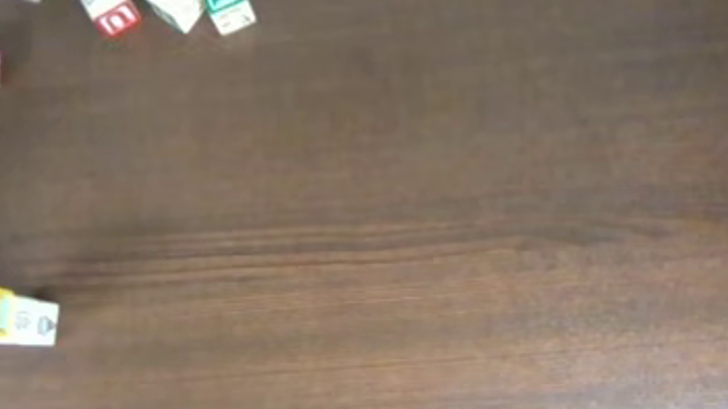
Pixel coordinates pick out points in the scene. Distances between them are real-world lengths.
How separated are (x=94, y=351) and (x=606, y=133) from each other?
1.322ft

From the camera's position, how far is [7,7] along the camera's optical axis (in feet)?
1.803

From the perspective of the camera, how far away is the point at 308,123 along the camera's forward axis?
509 millimetres

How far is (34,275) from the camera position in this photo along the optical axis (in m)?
0.495

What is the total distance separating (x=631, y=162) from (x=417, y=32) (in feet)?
0.610

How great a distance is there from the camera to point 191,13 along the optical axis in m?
0.518

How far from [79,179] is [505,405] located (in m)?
0.353

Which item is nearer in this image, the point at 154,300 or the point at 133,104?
the point at 154,300

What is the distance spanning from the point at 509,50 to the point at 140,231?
0.307 meters

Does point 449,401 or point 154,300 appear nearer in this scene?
point 449,401

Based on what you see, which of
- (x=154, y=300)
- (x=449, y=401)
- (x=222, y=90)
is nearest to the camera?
(x=449, y=401)

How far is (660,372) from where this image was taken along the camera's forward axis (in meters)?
0.451

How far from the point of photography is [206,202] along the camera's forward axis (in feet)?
1.638

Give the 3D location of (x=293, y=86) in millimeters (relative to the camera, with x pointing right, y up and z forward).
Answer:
(-54, 90, 517)

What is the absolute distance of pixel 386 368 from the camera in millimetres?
463

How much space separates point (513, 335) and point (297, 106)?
230 millimetres

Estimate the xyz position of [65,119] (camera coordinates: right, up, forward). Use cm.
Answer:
(-23.2, 6.6, 52.3)

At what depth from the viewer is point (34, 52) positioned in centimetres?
53.8

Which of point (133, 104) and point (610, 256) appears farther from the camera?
point (133, 104)

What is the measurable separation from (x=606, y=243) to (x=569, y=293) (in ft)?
0.147

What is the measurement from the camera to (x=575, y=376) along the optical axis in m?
0.454

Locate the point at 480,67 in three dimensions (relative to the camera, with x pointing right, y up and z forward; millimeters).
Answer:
(87, 102, 510)

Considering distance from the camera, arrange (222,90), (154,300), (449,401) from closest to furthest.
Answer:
1. (449,401)
2. (154,300)
3. (222,90)
